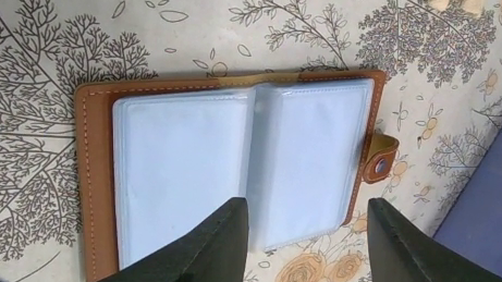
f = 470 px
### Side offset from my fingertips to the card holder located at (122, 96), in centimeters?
left: 7.3 centimeters

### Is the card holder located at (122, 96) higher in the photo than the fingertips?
yes

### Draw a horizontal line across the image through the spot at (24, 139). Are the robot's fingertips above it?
no

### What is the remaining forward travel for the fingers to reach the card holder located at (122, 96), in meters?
about 0.049 meters

